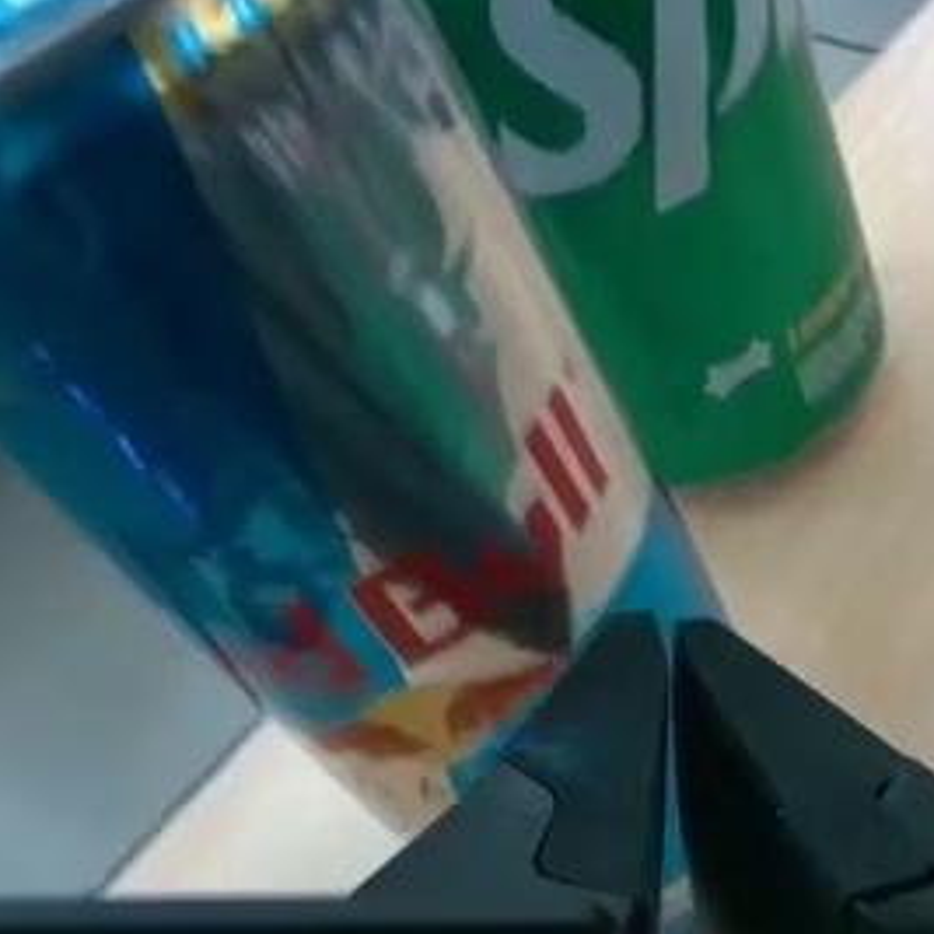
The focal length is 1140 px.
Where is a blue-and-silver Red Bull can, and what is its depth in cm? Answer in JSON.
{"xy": [120, 173], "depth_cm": 7.7}
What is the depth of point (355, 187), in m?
0.086
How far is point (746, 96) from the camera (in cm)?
15.7
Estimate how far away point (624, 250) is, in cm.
16.4
